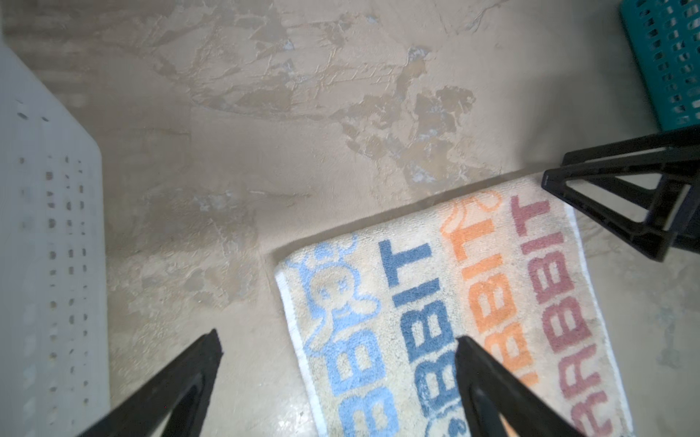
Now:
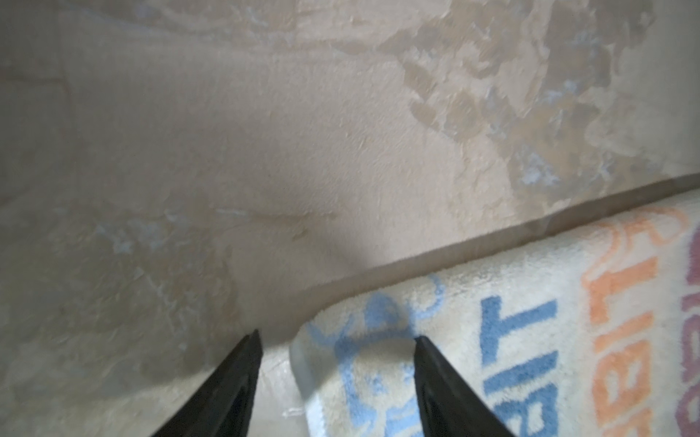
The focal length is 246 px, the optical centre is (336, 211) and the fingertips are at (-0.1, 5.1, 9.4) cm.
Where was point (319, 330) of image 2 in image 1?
[290, 261]
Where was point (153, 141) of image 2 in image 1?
[223, 159]
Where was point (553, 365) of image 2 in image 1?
[438, 288]
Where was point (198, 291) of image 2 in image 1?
[238, 233]
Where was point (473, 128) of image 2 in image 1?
[381, 153]
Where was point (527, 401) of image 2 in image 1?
[424, 312]
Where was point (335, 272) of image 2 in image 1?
[310, 226]
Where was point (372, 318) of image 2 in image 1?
[318, 254]
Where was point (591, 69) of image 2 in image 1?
[444, 123]
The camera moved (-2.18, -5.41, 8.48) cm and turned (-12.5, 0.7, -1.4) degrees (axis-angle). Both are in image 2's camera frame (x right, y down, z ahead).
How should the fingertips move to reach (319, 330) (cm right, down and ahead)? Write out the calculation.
In image 1: (290, 261)
Lens distortion: small
Without the rotation = (290, 261) rotated by (12.5, -0.7, 1.4) degrees = (287, 206)
Parallax in y = 206 - 330 = -124 px
Pixels from centre = 206 - 211 = -5 px
Depth = (focal length · move down - pixels from centre · move ahead) / parallax = (246 · (-5.41) - (-5) · 8.48) / (-124) = (-1330.86 - (-42.4)) / (-124) = -1288.46 / (-124) = 10.4 cm
Right of the camera ≈ -0.7 cm
Down from the camera ≈ 4.8 cm
Offset = (right, down, depth) - fingertips = (-0.7, 4.8, 10.4) - (-0.1, 5.1, 9.4) = (-0.6, -0.3, 1.0) cm
Is that point where the fingertips would close? maybe
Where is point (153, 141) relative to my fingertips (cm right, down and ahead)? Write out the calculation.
In image 1: (223, 159)
Lens distortion: small
Without the rotation = (223, 159) rotated by (12.5, -0.7, 1.4) degrees = (213, 96)
Parallax in x = 213 - 153 = 60 px
Pixels from centre = 213 - 336 = -123 px
Depth = (focal length · move right - pixels from centre · move ahead) / parallax = (246 · (-2.18) - (-123) · 8.48) / 60 = (-536.28 - (-1043.04)) / 60 = 506.76 / 60 = 8.4 cm
Right of the camera ≈ -6.3 cm
Down from the camera ≈ -2.2 cm
Offset = (right, down, depth) - fingertips = (-6.3, -2.2, 8.4) - (-0.1, 5.1, 9.4) = (-6.2, -7.3, -1.0) cm
Is that point where the fingertips would close? no
